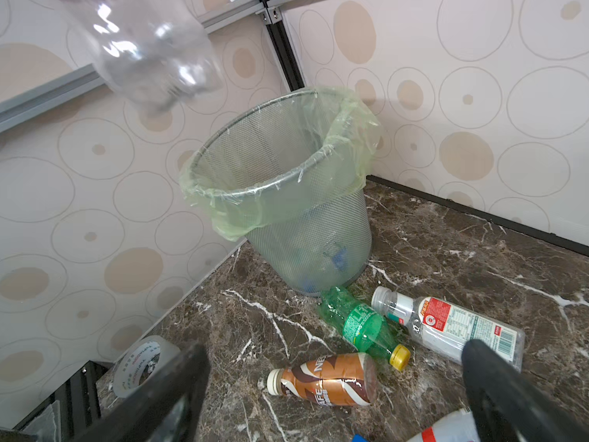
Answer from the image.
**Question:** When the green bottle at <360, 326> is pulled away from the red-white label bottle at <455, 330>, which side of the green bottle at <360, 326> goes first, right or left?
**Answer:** Left

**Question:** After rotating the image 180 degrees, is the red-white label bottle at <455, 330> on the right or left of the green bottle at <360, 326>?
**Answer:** Left

